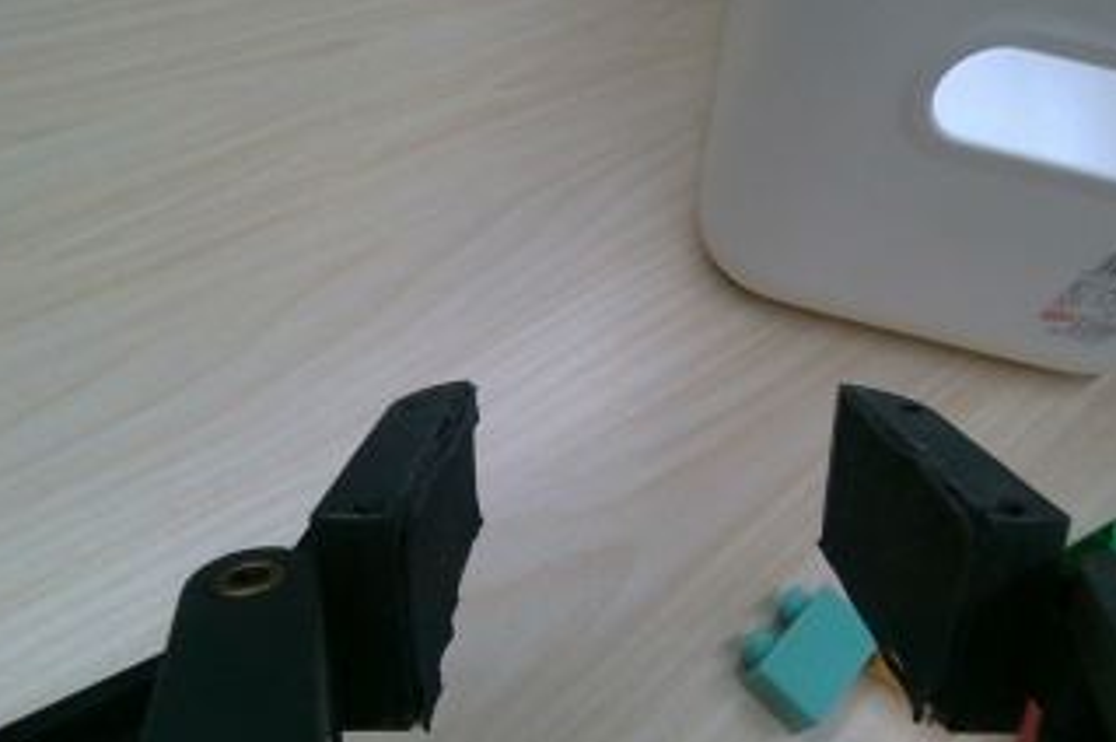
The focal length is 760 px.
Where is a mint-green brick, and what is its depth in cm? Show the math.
Position in the image: (806, 659)
Edge pixels: (778, 629), (843, 688)
Apparent size = sqrt((843 - 778)**2 + (688 - 629)**2) = 88 px
Actual size ~ 2.0 cm
Distance = focal length * actual size / apparent size = 760 * 2.0 / 88 = 17.3 cm
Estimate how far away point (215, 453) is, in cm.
21.5
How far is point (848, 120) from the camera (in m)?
0.20
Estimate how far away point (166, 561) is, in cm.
19.8
